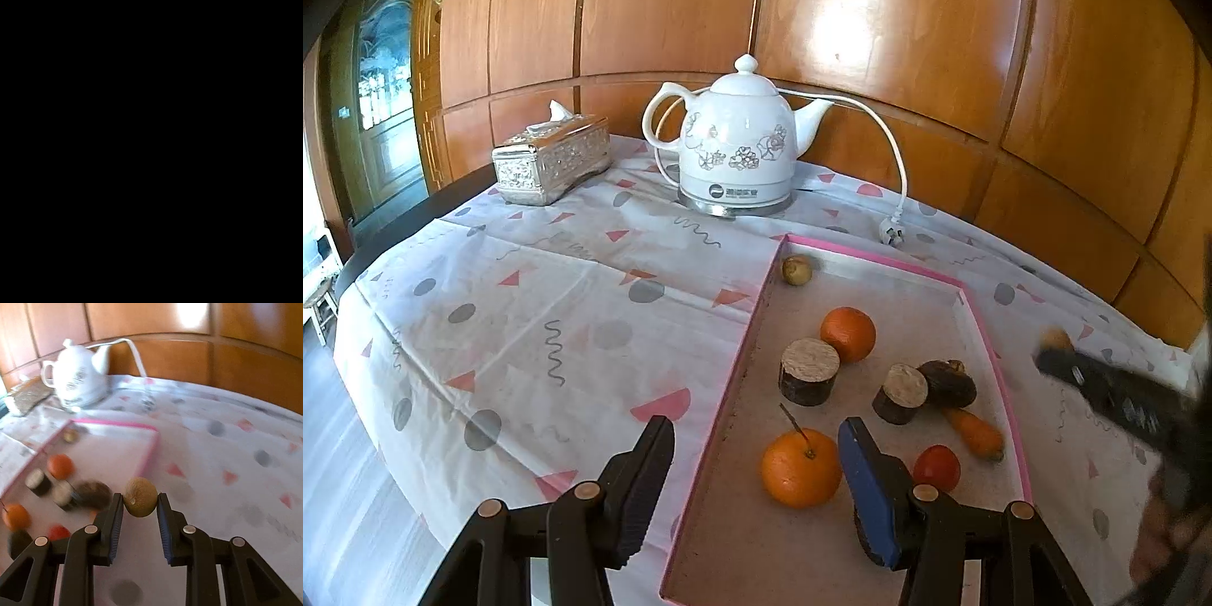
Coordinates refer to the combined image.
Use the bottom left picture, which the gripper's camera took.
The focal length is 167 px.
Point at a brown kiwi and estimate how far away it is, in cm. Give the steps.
Location: (140, 497)
Endpoints: (124, 489), (156, 505)
Apparent span = √((156 − 124)² + (505 − 489)²) = 36 px
Physical span ≈ 2.4 cm
Distance from the camera = focal length × physical span ÷ apparent span = 167 × 2.4 ÷ 36 = 11.1 cm
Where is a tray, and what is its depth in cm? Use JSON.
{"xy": [149, 450], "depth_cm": 22.2}
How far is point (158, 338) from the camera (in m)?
0.357
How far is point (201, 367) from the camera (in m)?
0.358
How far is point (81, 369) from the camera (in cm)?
34.9
